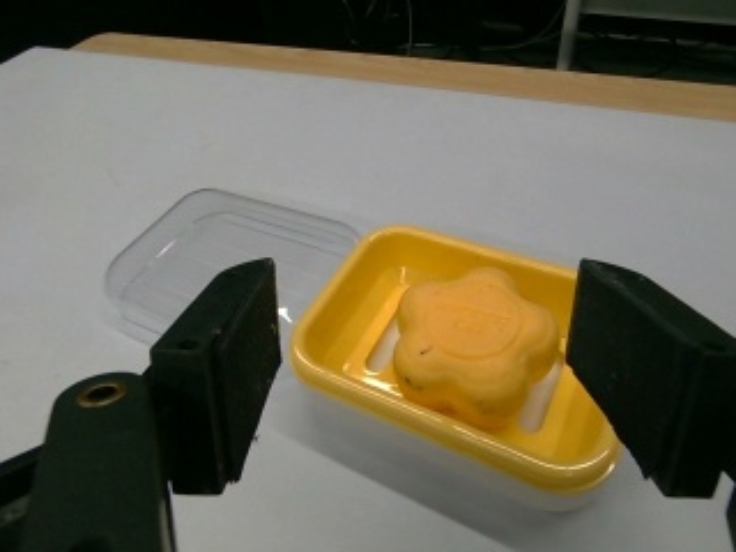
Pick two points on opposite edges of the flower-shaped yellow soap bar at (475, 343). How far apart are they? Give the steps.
Actual size ≈ 6.0 cm
Edge pixels: (399, 314), (547, 371)
Size in pixels = √((547 - 399)² + (371 - 314)²) = 159 px
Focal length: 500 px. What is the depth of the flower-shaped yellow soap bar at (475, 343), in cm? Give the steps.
Distance from the camera = focal length × actual size / size in pixels = 500 × 6.0 / 159 = 18.9 cm
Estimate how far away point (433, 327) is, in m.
0.19
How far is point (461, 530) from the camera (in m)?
0.18
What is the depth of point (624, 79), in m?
0.41
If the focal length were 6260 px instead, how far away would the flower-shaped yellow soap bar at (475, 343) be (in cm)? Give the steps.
Distance from the camera = focal length × actual size / size in pixels = 6260 × 6.0 / 159 = 236.2 cm
